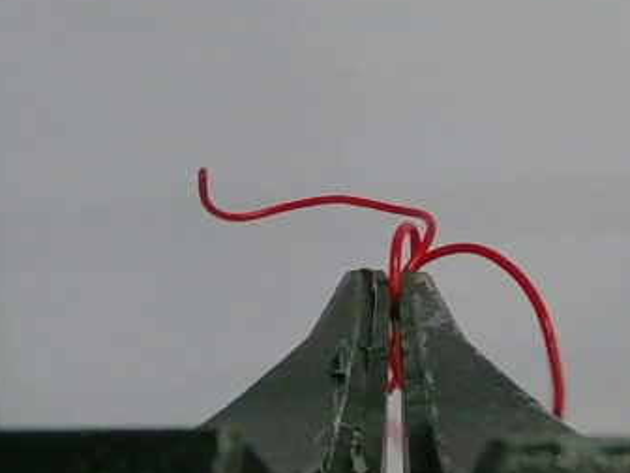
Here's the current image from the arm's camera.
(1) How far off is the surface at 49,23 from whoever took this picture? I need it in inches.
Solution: Close to 17.6 in.
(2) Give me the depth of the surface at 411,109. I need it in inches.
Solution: Looks like 17.6 in.
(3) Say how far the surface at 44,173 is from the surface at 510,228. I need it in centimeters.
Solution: ~26.8 cm
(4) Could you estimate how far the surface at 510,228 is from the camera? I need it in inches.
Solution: 18.3 in or so.
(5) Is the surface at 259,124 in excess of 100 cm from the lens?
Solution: No
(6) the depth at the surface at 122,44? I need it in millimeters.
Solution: Depth: 447 mm.
